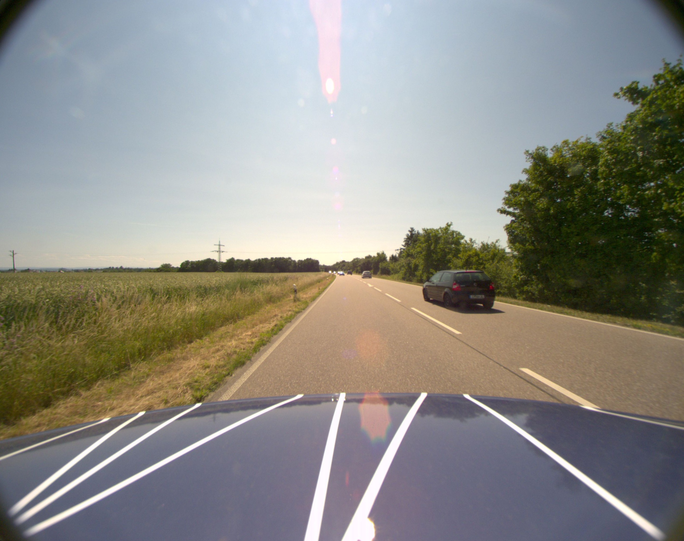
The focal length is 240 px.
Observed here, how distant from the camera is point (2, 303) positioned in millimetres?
5120

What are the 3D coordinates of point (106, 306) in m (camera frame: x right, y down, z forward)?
(-5.59, 0.77, 5.67)

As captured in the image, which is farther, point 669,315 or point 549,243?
point 549,243

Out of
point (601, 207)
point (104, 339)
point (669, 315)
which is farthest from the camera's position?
point (601, 207)

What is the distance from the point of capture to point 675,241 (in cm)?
605

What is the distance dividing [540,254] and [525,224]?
1.77 metres

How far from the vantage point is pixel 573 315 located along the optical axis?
7790 mm

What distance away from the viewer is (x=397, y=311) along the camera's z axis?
9.47 meters

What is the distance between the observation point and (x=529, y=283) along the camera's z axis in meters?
6.61

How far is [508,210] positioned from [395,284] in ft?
42.9

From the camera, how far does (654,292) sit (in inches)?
263

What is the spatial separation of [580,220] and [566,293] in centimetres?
278

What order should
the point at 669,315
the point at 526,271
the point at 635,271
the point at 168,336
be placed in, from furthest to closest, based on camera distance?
the point at 526,271 → the point at 635,271 → the point at 669,315 → the point at 168,336

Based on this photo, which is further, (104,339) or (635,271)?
(635,271)

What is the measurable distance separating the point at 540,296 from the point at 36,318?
11.3m

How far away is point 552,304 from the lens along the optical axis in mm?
10130

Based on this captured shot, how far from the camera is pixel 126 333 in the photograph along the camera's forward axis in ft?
15.4

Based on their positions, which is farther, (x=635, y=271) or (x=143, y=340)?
(x=635, y=271)

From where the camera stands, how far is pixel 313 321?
320 inches

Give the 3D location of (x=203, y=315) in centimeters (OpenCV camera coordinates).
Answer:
(-434, 130, 746)

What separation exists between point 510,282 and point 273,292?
11.3m

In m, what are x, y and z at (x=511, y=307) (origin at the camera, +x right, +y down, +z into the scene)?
(4.32, 0.88, 6.15)

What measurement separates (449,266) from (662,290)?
1476 cm
